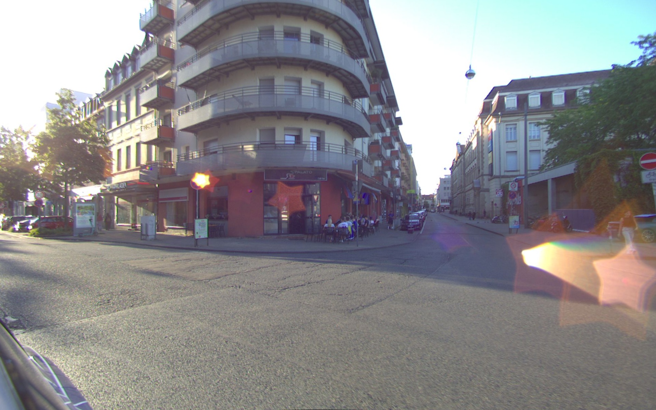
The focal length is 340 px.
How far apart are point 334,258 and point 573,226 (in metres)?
22.0

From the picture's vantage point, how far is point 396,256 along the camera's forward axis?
12.6 metres

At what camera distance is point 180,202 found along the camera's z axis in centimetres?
2419

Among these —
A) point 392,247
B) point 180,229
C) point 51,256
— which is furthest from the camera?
point 180,229

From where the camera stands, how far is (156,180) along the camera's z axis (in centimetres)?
2410

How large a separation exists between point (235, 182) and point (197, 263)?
9.71m

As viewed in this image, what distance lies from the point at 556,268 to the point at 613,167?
603 inches

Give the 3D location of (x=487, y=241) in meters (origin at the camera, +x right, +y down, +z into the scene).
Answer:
(9.44, 2.10, 19.51)

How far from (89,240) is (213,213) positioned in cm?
813

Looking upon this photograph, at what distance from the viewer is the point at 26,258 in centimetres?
1244

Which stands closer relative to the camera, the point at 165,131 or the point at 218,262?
the point at 218,262

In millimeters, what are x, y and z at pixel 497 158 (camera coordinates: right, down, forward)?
(29328, -7361, 57241)

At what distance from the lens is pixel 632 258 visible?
39.9 ft

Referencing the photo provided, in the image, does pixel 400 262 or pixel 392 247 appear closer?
pixel 400 262

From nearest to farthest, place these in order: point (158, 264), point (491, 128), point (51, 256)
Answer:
point (158, 264) < point (51, 256) < point (491, 128)

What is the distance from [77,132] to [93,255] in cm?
1747

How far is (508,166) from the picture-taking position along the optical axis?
2247 inches

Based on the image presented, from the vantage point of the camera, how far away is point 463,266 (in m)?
9.75

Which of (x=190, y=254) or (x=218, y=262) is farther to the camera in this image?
(x=190, y=254)

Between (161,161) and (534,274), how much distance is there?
26016 millimetres

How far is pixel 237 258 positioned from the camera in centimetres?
1223

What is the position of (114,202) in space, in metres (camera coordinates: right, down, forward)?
(-20.52, -0.09, 33.51)

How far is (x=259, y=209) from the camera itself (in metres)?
19.3
